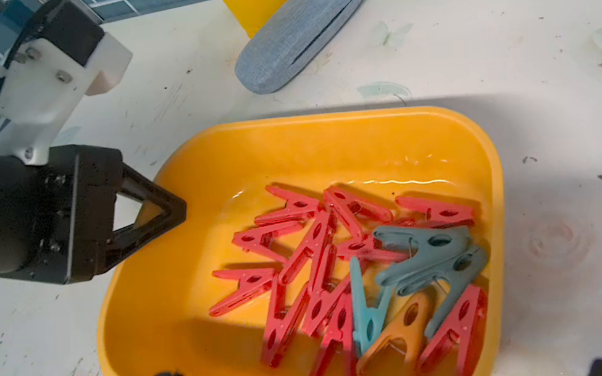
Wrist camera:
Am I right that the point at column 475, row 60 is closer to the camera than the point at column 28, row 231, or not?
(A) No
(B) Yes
A
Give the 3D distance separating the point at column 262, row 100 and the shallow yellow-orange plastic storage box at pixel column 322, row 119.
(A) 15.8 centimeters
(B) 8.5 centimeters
A
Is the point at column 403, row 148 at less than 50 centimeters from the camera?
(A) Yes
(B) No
A
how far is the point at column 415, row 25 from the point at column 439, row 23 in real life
2.4 centimeters
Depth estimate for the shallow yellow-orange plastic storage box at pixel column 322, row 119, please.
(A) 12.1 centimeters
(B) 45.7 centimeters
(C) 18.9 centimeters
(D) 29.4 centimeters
D
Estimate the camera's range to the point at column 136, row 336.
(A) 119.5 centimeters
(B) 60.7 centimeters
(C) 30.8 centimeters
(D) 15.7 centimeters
C
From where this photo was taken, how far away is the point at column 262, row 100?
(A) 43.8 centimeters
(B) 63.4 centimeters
A
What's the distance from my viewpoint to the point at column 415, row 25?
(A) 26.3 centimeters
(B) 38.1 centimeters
B
